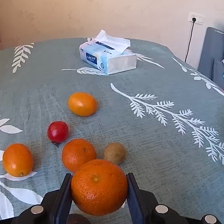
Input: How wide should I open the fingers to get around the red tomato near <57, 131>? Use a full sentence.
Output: The true width of the red tomato near <57, 131> is 2.9 centimetres.
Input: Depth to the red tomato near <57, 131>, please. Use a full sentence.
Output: The photo places the red tomato near <57, 131> at a depth of 20.6 centimetres.
